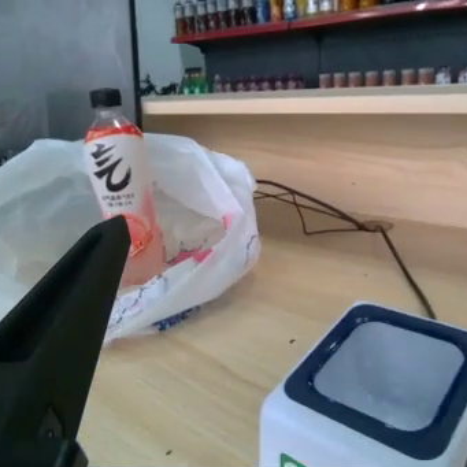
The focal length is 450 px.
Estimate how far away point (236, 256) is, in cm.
44.4
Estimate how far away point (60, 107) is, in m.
0.73
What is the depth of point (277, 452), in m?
0.24
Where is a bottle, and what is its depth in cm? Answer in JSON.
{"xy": [115, 155], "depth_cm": 45.0}
